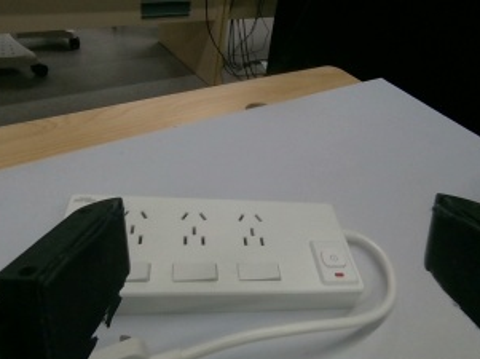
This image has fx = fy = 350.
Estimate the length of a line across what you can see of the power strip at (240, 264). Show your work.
Actual size: about 8.6 cm
Opposite edges: (240, 201), (240, 310)
Size in the image = 310 - 201 = 109 px
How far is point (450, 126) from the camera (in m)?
0.502
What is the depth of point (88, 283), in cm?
7.2
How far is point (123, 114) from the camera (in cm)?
42.6
